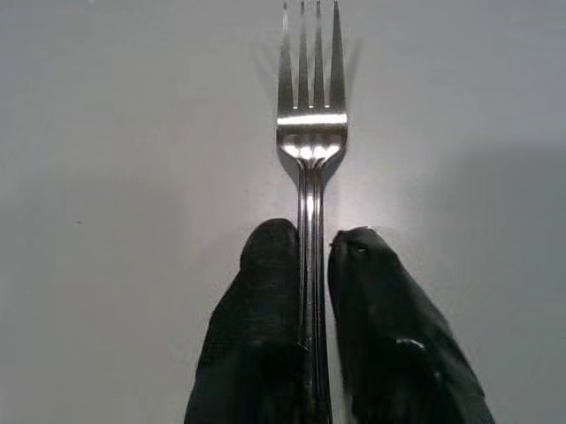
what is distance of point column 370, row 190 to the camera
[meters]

about 0.117 m

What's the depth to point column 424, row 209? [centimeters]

about 11.4 cm

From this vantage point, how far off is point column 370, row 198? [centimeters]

about 11.6 cm

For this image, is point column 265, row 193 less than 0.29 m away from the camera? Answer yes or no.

yes

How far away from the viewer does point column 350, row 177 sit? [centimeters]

about 11.8 cm

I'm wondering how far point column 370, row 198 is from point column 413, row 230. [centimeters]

about 1.7 cm

